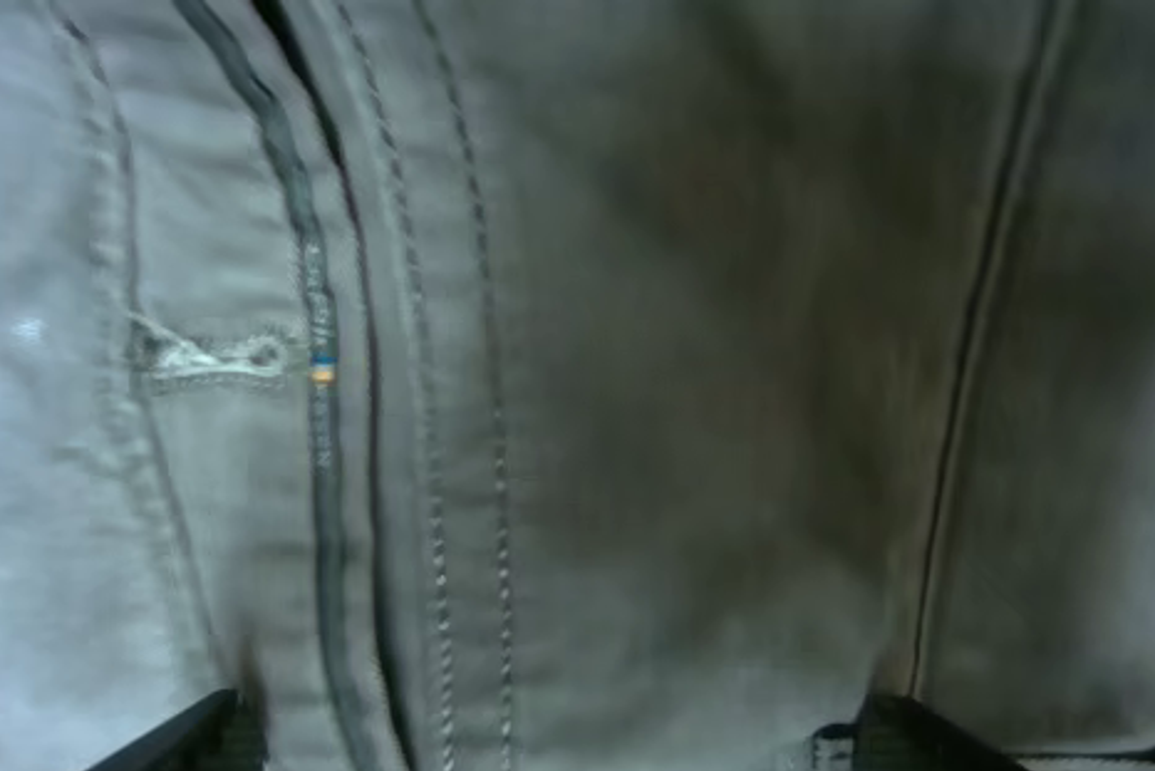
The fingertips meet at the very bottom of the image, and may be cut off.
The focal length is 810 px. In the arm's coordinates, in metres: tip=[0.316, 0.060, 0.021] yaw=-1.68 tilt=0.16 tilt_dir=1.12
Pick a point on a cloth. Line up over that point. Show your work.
Cloth: at (556, 383)
Where the gripper would land: (562, 711)
Offset right in the picture ≈ -0.001 m
Offset up in the picture ≈ 0.041 m
Picture right, in the arm's axes = (cos(yaw), sin(yaw)) = (cos(-1.68), sin(-1.68)) = (-0.109, -0.994)
Picture up, in the arm's axes = (-sin(yaw), cos(yaw)) = (0.994, -0.109)
Move = offset right · picture right + offset up · picture up = -0.001 · (-0.109, -0.994) + 0.041 · (0.994, -0.109) = (0.041, -0.003) m
Target = tip + move = (0.316, 0.060) + (0.041, -0.003) = (0.357, 0.057) m
Length of the move = √(0.041² + (-0.003)²) = 0.041 m
Lined up before the move (within 0.02 m)? 0.041 ≥ 0.02, so no
